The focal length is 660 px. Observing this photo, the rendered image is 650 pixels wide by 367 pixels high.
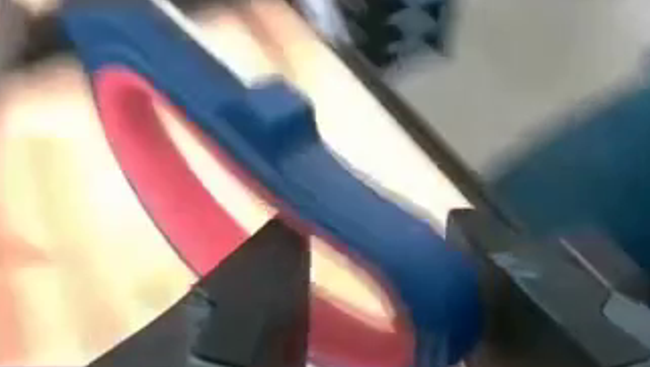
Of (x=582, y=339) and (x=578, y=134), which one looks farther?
(x=578, y=134)

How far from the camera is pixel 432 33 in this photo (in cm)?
80.5

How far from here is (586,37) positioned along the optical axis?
1919 mm

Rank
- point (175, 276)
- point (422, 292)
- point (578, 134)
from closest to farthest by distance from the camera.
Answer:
1. point (422, 292)
2. point (175, 276)
3. point (578, 134)

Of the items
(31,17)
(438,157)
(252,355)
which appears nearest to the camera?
(252,355)

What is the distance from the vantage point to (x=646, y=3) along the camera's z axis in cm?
201.7

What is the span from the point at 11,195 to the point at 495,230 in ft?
1.556

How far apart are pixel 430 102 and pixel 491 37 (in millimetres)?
347

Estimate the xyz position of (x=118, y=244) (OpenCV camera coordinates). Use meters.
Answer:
(-0.144, 0.041, 0.462)

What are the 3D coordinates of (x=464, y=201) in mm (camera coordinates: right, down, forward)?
(99, 12, 471)

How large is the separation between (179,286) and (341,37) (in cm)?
28.0

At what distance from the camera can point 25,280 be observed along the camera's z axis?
0.446 meters

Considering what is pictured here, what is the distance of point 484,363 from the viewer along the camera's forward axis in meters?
0.092

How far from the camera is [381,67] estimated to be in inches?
31.57

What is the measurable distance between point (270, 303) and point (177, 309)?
0.033ft

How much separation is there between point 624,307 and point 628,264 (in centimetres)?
32.8

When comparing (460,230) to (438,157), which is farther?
(438,157)

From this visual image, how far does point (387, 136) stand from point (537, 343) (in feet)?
1.464

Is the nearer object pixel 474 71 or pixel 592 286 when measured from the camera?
pixel 592 286

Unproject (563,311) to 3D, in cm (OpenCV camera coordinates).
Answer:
(2.5, 1.3, 7.1)

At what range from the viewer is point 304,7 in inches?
23.50

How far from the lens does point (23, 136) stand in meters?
0.532

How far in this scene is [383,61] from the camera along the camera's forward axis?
2.619ft
